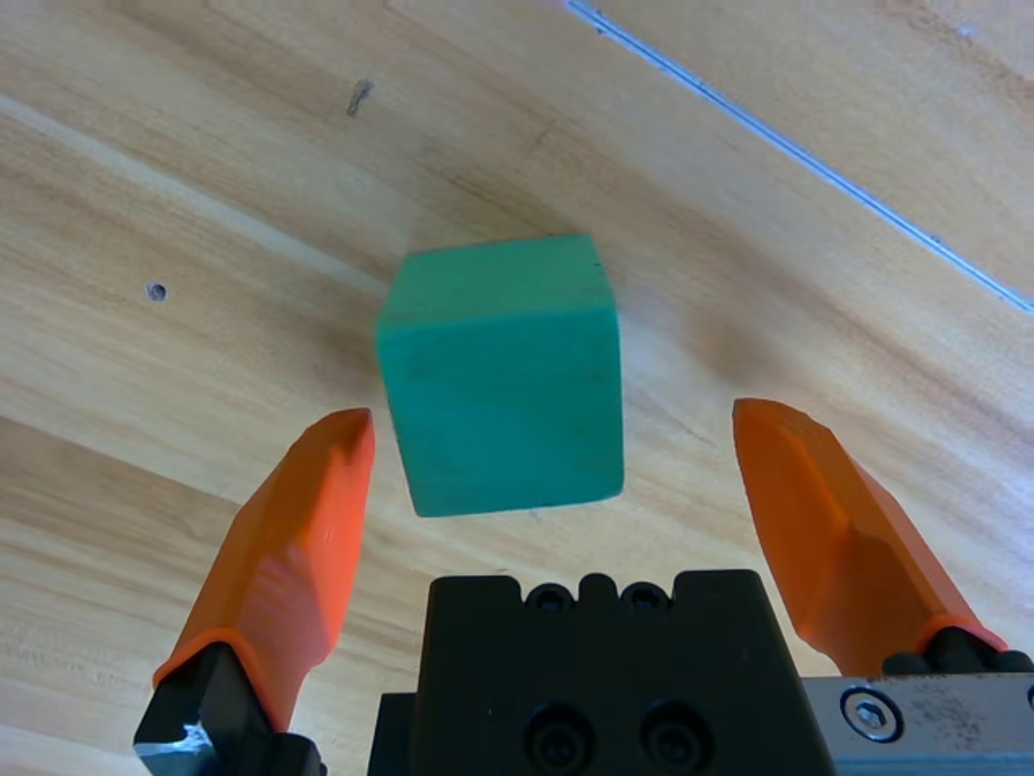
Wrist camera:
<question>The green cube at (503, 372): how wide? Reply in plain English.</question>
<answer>Maybe 3.9 centimetres.</answer>
